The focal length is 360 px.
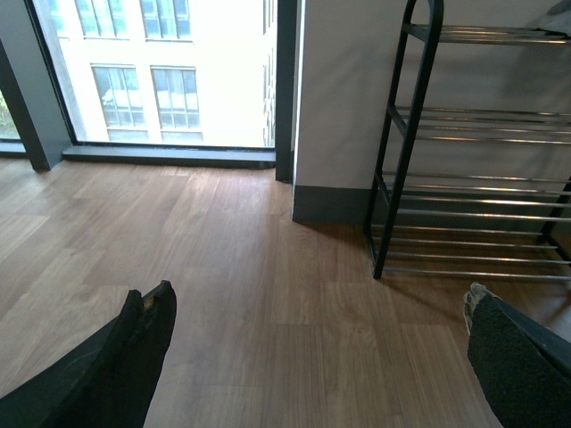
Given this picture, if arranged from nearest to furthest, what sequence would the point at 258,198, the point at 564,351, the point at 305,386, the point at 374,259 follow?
the point at 564,351
the point at 305,386
the point at 374,259
the point at 258,198

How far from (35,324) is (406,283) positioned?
2.589ft

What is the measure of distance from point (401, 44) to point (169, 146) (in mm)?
1035

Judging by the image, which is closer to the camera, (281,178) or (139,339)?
(139,339)

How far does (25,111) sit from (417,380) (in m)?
1.412

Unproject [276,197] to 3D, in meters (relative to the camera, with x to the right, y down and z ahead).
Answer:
(-0.029, -0.070, 1.160)

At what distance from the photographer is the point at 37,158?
4.215 ft

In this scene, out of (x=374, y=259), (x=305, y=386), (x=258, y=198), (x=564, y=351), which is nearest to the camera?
(x=564, y=351)

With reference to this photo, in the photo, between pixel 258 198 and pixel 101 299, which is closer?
pixel 101 299

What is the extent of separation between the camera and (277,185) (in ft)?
4.036

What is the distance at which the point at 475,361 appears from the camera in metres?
0.092

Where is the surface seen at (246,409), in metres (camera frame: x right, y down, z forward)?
(-0.063, 0.311, 0.577)

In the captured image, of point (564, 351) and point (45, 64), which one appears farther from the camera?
point (45, 64)

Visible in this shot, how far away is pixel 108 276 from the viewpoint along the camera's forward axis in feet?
2.705

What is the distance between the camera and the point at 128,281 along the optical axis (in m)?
0.813

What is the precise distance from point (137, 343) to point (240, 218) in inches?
38.38

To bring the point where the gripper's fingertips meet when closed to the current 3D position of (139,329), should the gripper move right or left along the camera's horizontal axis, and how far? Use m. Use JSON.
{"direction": "left", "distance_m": 0.041}

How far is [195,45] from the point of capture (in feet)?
4.145

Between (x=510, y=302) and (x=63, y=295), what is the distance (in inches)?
38.66

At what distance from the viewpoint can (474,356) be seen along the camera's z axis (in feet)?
0.305

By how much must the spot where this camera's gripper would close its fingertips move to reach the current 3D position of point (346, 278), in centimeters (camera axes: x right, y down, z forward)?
(13.4, 11.7, 72.6)

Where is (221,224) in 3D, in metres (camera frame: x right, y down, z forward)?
(-0.181, 0.015, 1.015)

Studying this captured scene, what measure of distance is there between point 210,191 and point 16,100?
71.5 cm

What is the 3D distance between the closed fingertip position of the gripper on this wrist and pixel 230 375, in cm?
59.0

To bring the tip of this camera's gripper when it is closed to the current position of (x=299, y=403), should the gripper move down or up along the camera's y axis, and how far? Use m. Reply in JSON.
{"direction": "down", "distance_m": 0.285}

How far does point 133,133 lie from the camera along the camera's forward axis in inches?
57.20

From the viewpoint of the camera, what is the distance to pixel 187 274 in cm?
83.2
